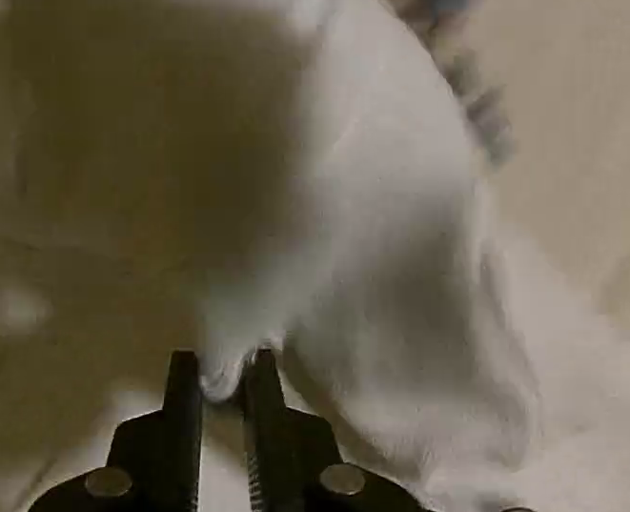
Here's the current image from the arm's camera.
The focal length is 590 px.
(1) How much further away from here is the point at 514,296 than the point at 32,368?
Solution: The difference in camera distance, the point at 514,296 minus the point at 32,368, is 0.041 metres.
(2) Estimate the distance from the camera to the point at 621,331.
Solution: The point at 621,331 has a depth from the camera of 0.271 metres.
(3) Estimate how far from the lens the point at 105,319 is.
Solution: The point at 105,319 sits 0.216 metres from the camera.
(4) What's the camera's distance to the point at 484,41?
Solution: The camera sees the point at 484,41 at a depth of 0.249 metres.
